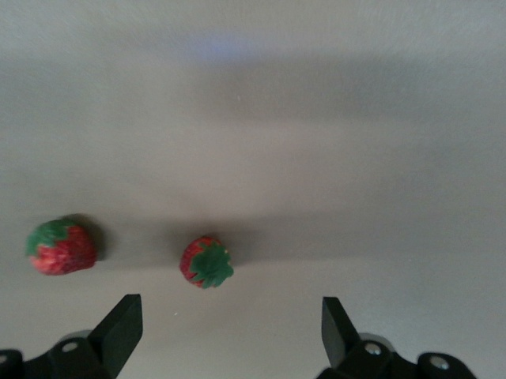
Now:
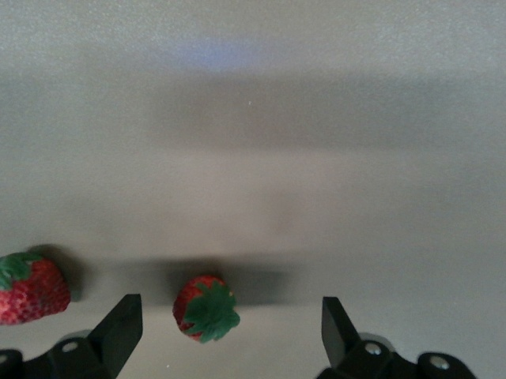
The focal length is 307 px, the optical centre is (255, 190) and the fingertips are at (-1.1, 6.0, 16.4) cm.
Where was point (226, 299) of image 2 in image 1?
[222, 255]
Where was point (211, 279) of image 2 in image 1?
[210, 240]
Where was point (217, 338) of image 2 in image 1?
[216, 285]
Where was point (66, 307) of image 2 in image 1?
[93, 264]
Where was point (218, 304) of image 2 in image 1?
[216, 258]
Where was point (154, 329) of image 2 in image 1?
[165, 280]
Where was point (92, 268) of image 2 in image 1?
[114, 232]
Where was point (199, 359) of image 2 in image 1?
[201, 306]
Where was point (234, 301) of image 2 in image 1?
[228, 257]
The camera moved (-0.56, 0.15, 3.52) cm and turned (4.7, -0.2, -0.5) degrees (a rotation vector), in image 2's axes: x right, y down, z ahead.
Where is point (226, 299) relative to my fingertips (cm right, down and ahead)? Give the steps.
Same point in image 1: (222, 255)
Lens distortion: small, but the point shifts too little to triangulate reliably
Estimated depth: about 14.8 cm
Right of the camera = (x - centre x) * depth / focal length = (226 - 255) * 14.8 / 307 = -1.4 cm
Down from the camera = (y - centre y) * depth / focal length = (299 - 190) * 14.8 / 307 = 5.3 cm
From the fingertips = (right, down, depth) - fingertips = (-1.4, 5.3, 14.8) - (-1.1, 6.0, 16.4) = (-0.3, -0.7, -1.6) cm
Between the fingers? yes
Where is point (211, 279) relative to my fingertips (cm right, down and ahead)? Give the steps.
Same point in image 1: (210, 240)
Lens distortion: small, but the point shifts too little to triangulate reliably
Estimated depth: about 15.3 cm
Right of the camera = (x - centre x) * depth / focal length = (211 - 255) * 15.3 / 307 = -2.2 cm
Down from the camera = (y - centre y) * depth / focal length = (279 - 190) * 15.3 / 307 = 4.4 cm
From the fingertips = (right, down, depth) - fingertips = (-2.2, 4.4, 15.3) - (-1.1, 6.0, 16.4) = (-1.1, -1.6, -1.1) cm
Between the fingers? maybe
